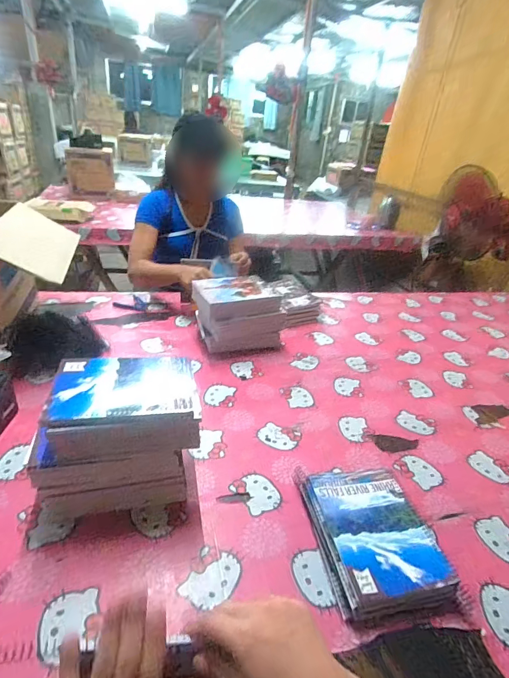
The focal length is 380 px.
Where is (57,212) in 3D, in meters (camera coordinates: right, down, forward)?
(-1.089, -0.700, 2.101)

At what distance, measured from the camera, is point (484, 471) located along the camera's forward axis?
2.482 feet

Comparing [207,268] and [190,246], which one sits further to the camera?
[190,246]

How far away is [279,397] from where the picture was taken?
0.893 m

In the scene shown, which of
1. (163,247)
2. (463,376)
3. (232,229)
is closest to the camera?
(463,376)

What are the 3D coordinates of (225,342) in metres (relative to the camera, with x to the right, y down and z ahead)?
(-0.077, 0.010, 1.010)

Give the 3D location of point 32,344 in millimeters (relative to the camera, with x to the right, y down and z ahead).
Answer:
(-541, 13, 926)

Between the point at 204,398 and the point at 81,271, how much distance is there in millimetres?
1795

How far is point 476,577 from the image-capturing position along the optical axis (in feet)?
1.846

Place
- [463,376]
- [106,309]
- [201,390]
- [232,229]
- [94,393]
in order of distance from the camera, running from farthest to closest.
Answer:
[232,229] → [106,309] → [463,376] → [201,390] → [94,393]

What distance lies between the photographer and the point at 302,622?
31.6cm

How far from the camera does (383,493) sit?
24.60 inches

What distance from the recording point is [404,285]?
2.709m

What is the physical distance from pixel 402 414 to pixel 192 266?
71.1 cm

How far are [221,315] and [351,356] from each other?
399 millimetres

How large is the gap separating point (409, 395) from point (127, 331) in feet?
2.561

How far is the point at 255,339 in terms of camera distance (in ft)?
3.403

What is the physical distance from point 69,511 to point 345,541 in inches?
16.38

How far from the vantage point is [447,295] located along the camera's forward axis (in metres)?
1.590

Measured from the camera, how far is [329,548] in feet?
1.793

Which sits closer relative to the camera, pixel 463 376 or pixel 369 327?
pixel 463 376

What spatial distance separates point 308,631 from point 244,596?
23.3 cm

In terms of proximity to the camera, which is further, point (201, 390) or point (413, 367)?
point (413, 367)
